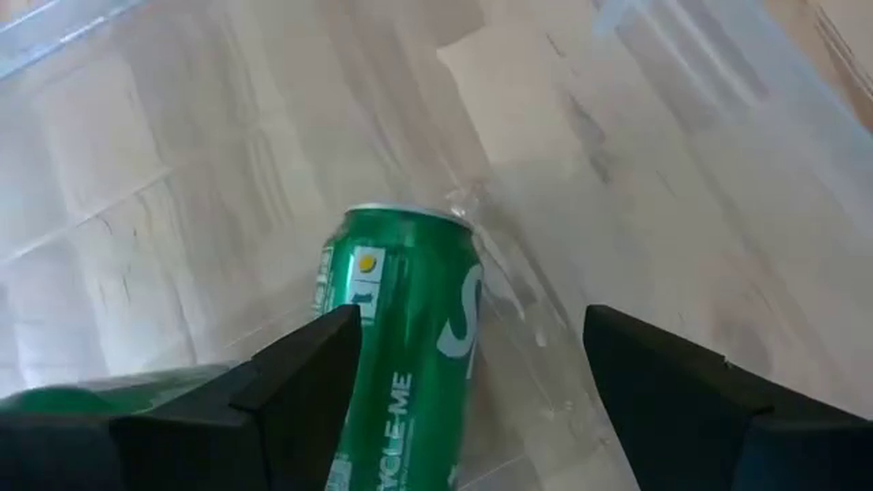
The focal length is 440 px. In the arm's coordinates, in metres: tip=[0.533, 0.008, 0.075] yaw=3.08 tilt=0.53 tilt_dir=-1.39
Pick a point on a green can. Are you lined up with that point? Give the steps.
Green can: at (401, 268)
Spot straight below the gripper: (490, 325)
Error right in the picture ≈ -0.022 m
Error up in the picture ≈ 0.017 m
Picture right, in the arm's axes = (cos(yaw), sin(yaw)) = (cos(3.08), sin(3.08)) = (-0.998, 0.062)
Picture up, in the arm's axes = (-sin(yaw), cos(yaw)) = (-0.062, -0.998)
Move = error right · picture right + error up · picture up = -0.022 · (-0.998, 0.062) + 0.017 · (-0.062, -0.998) = (0.021, -0.018) m
Target = tip + move = (0.533, 0.008) + (0.021, -0.018) = (0.554, -0.010) m
Distance to move = √(0.021² + (-0.018)²) = 0.028 m
Lined up (within 0.02 m)? 0.028 ≥ 0.02, so no
